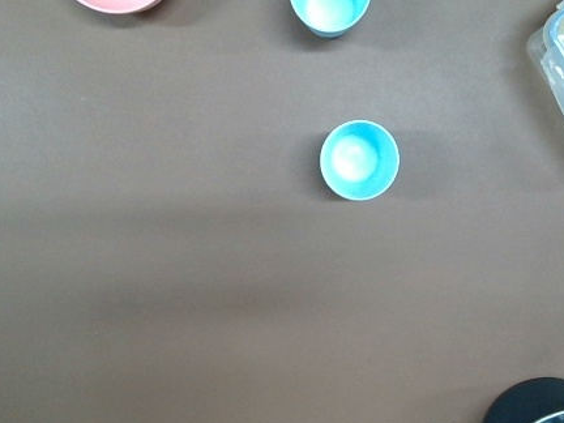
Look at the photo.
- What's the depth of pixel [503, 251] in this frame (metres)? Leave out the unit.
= 0.569
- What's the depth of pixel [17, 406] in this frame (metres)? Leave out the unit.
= 0.646
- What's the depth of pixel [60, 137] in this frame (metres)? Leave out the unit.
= 0.599
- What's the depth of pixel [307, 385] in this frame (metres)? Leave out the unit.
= 0.609
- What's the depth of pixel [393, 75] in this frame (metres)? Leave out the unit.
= 0.558
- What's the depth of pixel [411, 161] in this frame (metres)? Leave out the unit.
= 0.567
